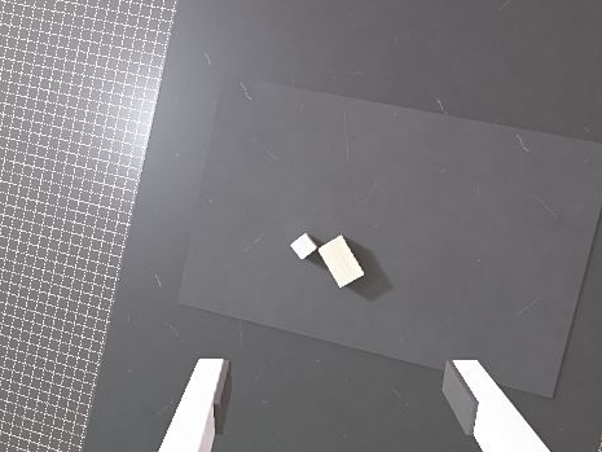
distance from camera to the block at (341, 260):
39.6cm
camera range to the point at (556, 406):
40.4cm
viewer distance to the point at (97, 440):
45.7cm
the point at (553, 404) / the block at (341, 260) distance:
26.5cm
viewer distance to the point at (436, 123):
40.5cm
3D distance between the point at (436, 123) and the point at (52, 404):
141.2cm
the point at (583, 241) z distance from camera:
39.4cm
